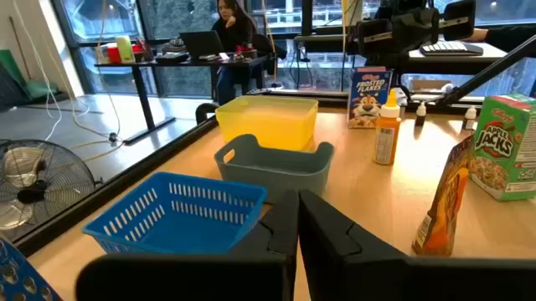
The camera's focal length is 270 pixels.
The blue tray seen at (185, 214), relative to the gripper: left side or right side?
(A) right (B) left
(B)
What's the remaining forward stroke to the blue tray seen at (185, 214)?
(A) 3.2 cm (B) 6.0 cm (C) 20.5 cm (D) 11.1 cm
(C)
